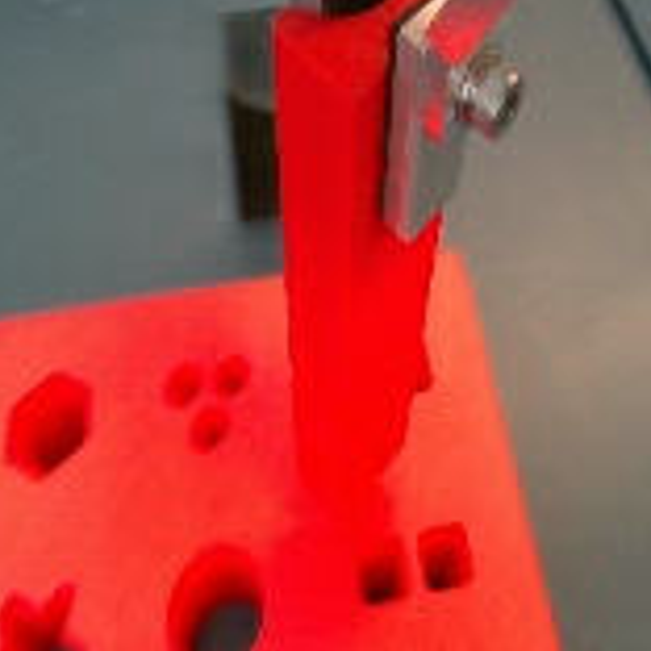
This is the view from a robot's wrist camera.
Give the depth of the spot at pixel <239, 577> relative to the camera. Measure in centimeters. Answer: That's 27cm.
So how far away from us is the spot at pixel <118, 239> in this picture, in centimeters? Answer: Depth: 38cm.
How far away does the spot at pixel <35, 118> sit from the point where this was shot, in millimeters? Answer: Its depth is about 424mm.
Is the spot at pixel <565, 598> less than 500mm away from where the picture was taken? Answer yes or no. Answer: Yes
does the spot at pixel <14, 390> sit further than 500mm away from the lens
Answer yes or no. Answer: No
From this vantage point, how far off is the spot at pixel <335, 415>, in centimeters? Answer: Roughly 20cm.
